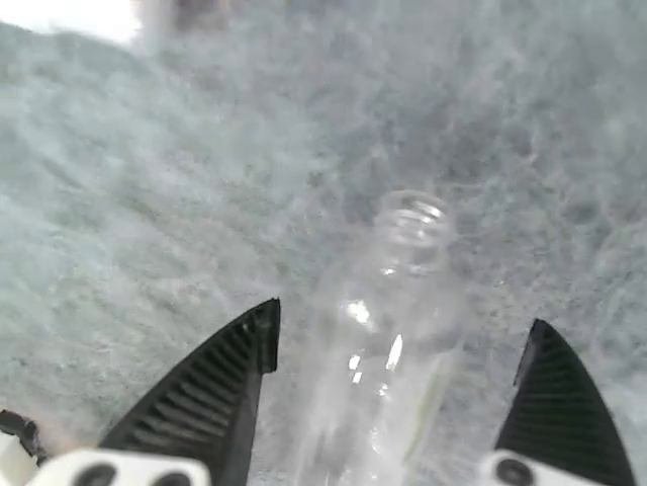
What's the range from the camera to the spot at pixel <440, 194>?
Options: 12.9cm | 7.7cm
12.9cm
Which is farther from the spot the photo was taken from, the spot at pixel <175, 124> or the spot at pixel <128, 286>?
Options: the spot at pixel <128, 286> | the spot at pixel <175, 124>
the spot at pixel <128, 286>
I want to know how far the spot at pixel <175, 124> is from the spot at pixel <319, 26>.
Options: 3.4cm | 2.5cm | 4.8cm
4.8cm
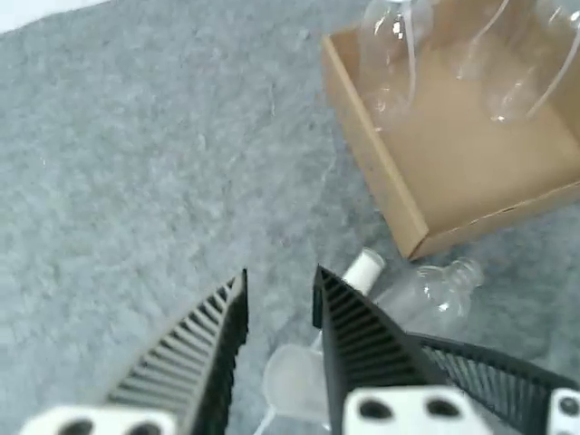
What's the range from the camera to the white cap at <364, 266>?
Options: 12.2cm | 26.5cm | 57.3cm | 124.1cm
26.5cm
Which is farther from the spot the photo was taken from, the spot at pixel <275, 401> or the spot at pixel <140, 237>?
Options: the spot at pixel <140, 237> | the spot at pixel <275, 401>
the spot at pixel <140, 237>
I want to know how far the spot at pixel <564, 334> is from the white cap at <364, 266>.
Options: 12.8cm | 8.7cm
12.8cm
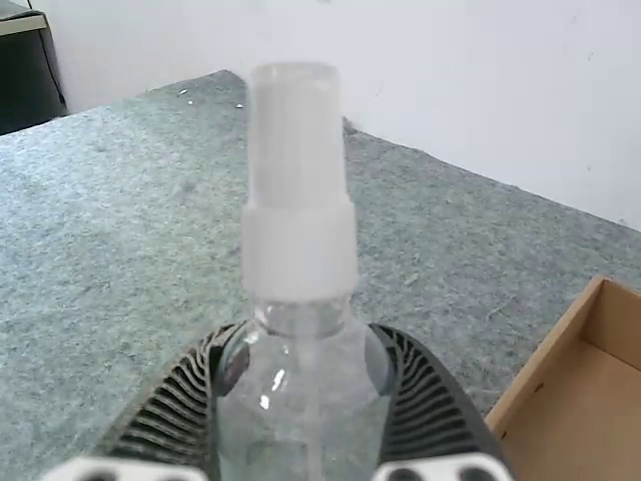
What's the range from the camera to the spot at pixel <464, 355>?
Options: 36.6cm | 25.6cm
36.6cm
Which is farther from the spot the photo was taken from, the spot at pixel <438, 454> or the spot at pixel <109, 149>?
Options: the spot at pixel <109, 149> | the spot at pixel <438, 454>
the spot at pixel <109, 149>
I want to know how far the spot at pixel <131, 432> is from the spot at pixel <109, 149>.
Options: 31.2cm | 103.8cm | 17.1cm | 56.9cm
56.9cm
